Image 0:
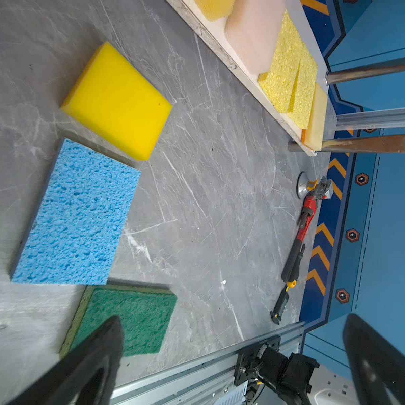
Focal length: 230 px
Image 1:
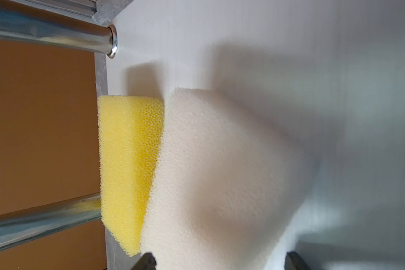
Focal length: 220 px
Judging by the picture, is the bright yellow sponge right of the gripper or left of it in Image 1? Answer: Left
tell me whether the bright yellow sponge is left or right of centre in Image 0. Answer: Right
